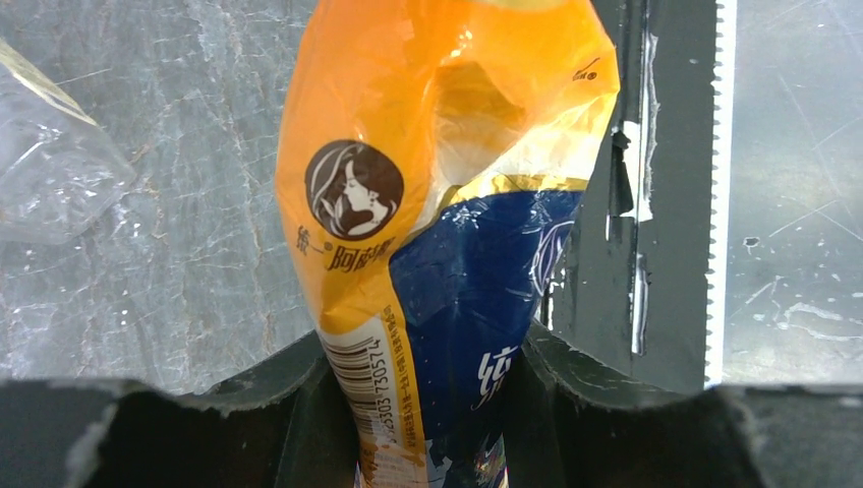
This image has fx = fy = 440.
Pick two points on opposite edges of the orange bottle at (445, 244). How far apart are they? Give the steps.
True span ≈ 5.1 cm
Opposite edges: (289, 244), (564, 244)
Span in pixels = 564 - 289 = 275 px
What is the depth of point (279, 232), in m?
0.307
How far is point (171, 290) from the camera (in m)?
0.303
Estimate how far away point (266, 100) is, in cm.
30.9
